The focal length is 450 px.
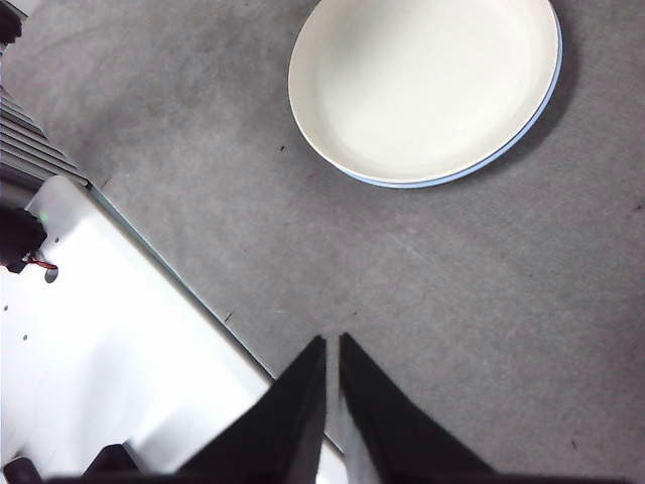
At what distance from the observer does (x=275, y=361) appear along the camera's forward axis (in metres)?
0.359

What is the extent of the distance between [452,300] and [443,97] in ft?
0.525

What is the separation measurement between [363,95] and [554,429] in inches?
11.22

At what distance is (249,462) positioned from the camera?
69 mm

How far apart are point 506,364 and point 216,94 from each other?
14.28 inches

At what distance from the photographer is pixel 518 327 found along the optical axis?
0.988ft

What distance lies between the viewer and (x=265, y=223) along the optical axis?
398mm

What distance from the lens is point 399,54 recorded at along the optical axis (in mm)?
386

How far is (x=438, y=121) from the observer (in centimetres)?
35.4

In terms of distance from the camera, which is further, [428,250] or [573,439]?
[428,250]

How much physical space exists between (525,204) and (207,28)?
1.236 ft

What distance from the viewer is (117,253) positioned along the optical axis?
0.449 metres

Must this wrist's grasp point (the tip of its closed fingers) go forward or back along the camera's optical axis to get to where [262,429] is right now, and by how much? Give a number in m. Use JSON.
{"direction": "back", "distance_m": 0.046}

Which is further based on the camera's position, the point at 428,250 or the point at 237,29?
the point at 237,29

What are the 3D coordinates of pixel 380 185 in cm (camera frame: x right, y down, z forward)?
(3.8, -4.3, 34.7)

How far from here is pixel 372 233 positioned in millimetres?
359

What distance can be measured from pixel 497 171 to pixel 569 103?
0.226 ft

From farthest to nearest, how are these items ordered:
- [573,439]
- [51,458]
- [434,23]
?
[51,458], [434,23], [573,439]

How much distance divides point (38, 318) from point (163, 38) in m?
0.327

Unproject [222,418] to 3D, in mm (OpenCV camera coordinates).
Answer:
(-85, 141, 360)

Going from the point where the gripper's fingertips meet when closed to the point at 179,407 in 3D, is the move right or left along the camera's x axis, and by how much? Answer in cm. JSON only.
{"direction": "left", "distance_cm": 12.5}

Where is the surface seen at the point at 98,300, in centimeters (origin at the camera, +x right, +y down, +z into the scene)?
(-22.5, 5.8, 44.2)

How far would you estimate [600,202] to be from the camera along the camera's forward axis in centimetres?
30.2

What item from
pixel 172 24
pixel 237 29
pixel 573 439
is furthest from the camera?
pixel 172 24

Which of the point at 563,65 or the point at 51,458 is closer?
the point at 563,65

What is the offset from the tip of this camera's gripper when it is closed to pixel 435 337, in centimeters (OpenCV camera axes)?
(7.3, 3.8, 19.6)

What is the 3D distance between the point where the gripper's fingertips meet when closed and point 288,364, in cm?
24.3
